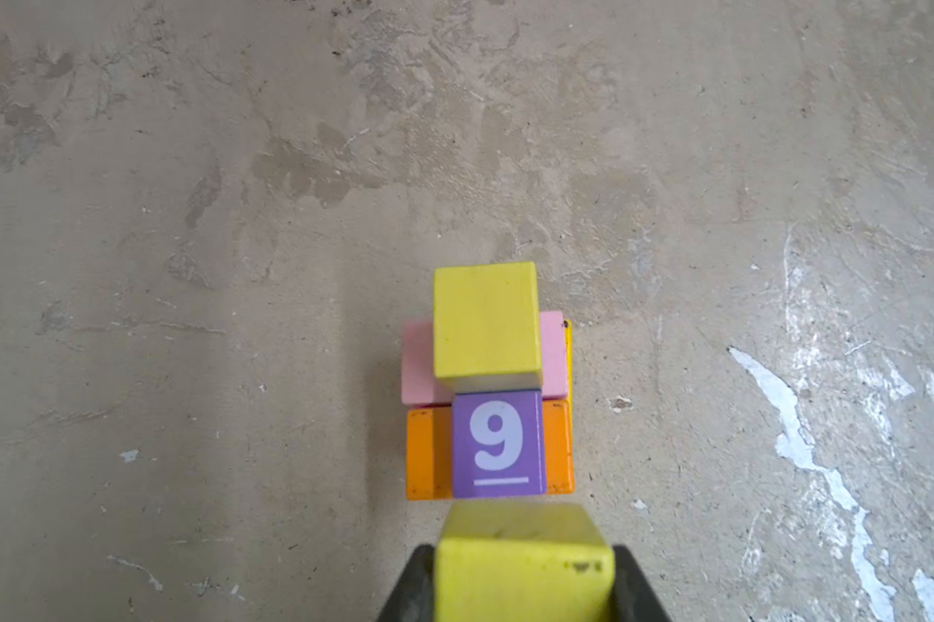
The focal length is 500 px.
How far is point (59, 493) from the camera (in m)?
0.230
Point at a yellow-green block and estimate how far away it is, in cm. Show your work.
Pixel: (485, 297)
Opposite edges: (434, 330), (539, 325)
Apparent size = sqrt((539 - 434)^2 + (330 - 325)^2) = 105 px
True size: about 2.9 cm
Depth = focal length * true size / apparent size = 500 * 2.9 / 105 = 13.8 cm
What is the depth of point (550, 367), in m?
0.177
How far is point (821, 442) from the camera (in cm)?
20.4
